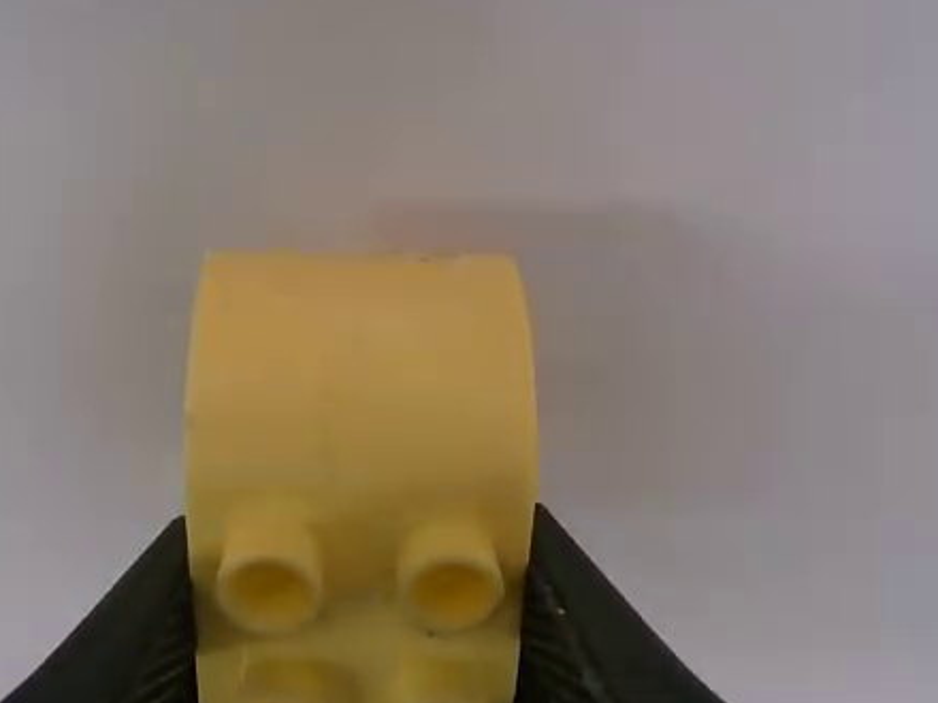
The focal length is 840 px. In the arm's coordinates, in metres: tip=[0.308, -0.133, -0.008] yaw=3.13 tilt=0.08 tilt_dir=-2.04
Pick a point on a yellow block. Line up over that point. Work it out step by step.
Yellow block: at (361, 399)
Going straight down, the gripper lands at: (357, 557)
Gap right in the picture ≈ 0.000 m
Gap up in the picture ≈ 0.025 m
Picture right, in the arm's axes = (cos(yaw), sin(yaw)) = (cos(3.13), sin(3.13)) = (-1.000, 0.012)
Picture up, in the arm's axes = (-sin(yaw), cos(yaw)) = (-0.012, -1.000)
Move = gap right · picture right + gap up · picture up = 0.000 · (-1.000, 0.012) + 0.025 · (-0.012, -1.000) = (0.000, -0.025) m
Goal = tip + move = (0.308, -0.133) + (0.000, -0.025) = (0.308, -0.158) m
Length of the move = √(0.000² + (-0.025)²) = 0.025 m
Lined up to begin with (within 0.02 m)? 0.025 ≥ 0.02, so no
